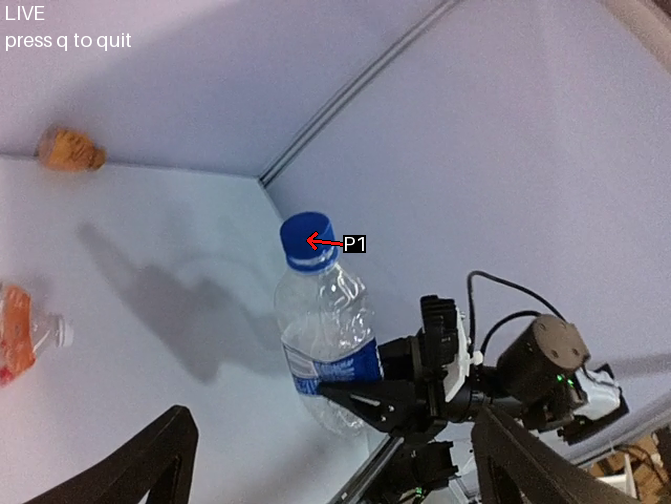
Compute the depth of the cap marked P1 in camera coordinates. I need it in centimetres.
~19.4 centimeters
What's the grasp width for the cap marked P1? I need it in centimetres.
~2.9 centimeters
